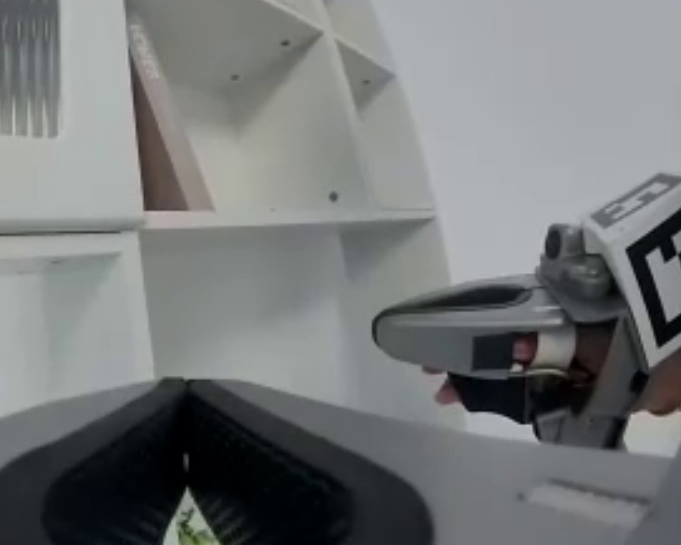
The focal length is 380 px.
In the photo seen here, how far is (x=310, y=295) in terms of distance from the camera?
0.954 meters

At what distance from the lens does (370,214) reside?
0.591m

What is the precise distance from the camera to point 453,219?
854mm

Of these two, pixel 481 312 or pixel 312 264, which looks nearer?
pixel 481 312

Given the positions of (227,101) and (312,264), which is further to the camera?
(312,264)

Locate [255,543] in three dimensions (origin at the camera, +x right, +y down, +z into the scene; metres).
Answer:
(-0.016, 0.071, 0.091)

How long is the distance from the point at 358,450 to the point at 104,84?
0.279m

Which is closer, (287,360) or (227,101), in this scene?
(227,101)

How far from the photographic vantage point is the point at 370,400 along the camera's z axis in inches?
38.61

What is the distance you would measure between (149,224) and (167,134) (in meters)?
0.150

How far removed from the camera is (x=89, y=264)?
25.9cm

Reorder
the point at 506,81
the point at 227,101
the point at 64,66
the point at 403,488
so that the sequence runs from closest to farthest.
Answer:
the point at 403,488, the point at 64,66, the point at 227,101, the point at 506,81

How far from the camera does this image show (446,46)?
2.692ft

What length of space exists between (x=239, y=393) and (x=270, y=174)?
0.607 m

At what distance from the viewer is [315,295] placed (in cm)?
95.7

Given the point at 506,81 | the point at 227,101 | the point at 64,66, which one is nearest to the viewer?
the point at 64,66

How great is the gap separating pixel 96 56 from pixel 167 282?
73.7 cm

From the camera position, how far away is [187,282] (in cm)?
88.7

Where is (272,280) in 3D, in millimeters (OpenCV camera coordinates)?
(-160, 20, 931)

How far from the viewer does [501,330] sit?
0.677ft

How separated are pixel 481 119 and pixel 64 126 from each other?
0.830 m

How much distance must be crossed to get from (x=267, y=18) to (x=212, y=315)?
0.673 metres

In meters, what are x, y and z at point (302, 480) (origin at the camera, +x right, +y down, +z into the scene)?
(-0.005, 0.042, 0.075)
